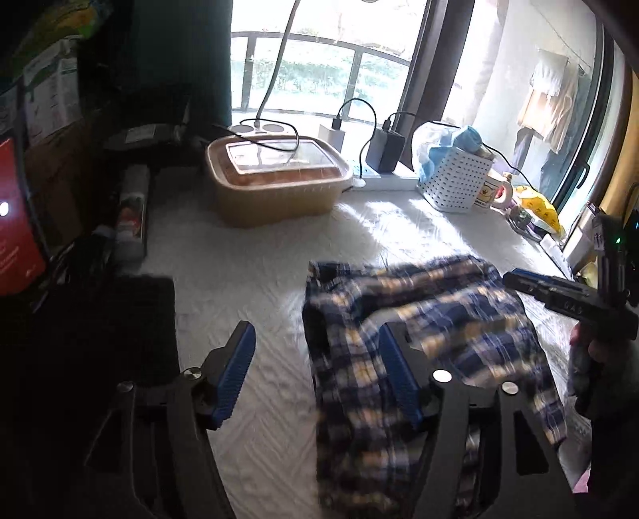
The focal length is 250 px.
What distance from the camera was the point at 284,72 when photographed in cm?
138.8

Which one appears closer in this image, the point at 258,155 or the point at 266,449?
the point at 266,449

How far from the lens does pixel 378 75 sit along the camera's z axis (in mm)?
1463

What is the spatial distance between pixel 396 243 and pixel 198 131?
27.7cm

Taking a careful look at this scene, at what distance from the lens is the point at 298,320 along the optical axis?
193 mm

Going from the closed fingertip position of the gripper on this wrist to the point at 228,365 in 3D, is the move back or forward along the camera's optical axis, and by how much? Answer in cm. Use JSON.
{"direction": "back", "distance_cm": 5.0}

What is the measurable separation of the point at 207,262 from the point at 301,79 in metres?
1.847

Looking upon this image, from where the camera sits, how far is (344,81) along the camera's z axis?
1492mm

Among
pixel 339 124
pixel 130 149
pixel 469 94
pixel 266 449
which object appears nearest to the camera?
pixel 266 449

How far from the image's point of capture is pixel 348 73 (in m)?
1.436

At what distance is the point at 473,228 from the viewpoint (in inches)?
14.01

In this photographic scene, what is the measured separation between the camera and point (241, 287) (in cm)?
20.4

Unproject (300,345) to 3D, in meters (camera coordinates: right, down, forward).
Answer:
(-0.012, 0.062, 0.178)

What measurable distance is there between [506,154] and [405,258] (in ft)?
6.915

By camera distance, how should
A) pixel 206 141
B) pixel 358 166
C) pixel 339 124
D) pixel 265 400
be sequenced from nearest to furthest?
pixel 265 400, pixel 206 141, pixel 339 124, pixel 358 166

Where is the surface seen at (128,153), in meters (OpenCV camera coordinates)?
(-0.183, -0.107, 0.169)

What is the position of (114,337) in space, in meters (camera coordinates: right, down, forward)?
(-0.139, 0.050, 0.120)

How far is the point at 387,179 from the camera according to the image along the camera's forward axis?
14.47 inches

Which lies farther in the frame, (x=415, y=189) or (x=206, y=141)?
(x=415, y=189)

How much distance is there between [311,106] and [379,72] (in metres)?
0.620

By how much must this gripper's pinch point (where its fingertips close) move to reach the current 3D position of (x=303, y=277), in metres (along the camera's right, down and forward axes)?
(-0.013, -0.022, 0.095)

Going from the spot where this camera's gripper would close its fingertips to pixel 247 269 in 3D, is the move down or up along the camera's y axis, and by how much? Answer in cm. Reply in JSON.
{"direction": "up", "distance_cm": 3.0}

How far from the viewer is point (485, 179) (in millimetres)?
364

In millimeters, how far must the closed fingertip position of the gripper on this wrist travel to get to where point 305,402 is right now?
62

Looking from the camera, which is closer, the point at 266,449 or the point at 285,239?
the point at 266,449

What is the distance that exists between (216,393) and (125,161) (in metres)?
0.237

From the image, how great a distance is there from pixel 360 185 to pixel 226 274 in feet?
0.746
